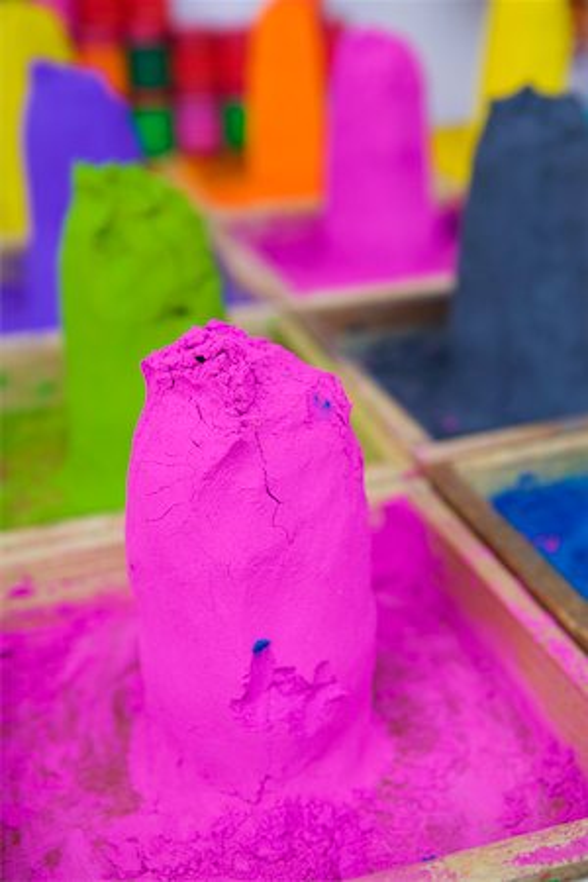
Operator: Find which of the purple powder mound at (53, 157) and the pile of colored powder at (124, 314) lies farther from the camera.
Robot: The purple powder mound is further.
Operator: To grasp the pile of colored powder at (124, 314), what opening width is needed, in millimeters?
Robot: Probably around 111 mm.
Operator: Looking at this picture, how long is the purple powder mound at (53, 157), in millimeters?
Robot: Probably 231 mm.
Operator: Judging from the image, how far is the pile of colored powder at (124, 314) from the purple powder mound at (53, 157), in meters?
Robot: Just about 0.309 m.
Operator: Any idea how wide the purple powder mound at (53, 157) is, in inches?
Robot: Best guess: 3.8 in.
